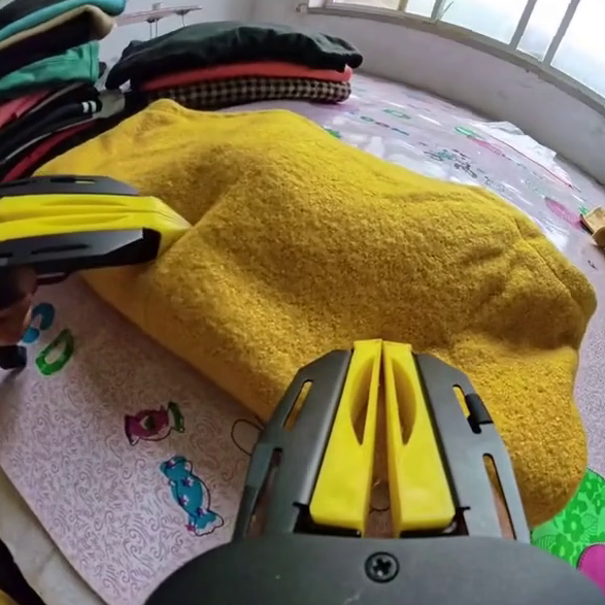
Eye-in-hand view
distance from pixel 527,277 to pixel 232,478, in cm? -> Somewhere around 24.0 cm.
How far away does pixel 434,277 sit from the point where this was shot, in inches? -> Close to 6.4 in.
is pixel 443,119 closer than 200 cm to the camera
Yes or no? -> yes
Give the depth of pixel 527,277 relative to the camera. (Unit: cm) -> 16.9 cm from the camera.
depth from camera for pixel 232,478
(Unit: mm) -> 145 mm from the camera.
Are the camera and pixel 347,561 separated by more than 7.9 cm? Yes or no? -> no
